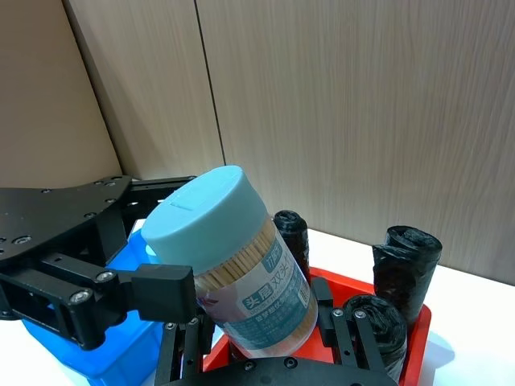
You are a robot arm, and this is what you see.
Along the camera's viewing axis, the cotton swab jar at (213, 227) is 10.4 cm out.
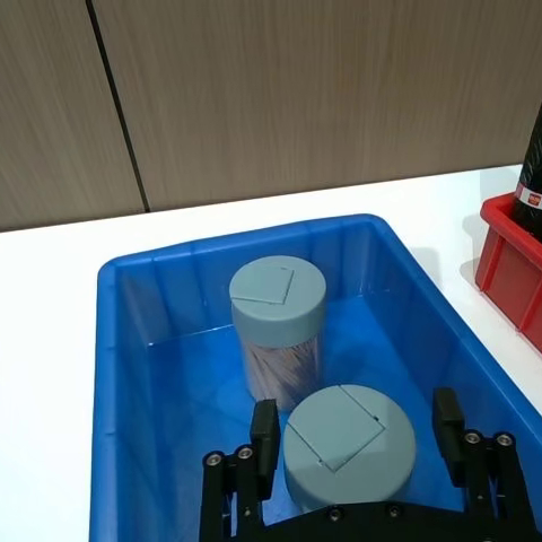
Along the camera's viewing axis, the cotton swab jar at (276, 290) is 21.1 cm out.
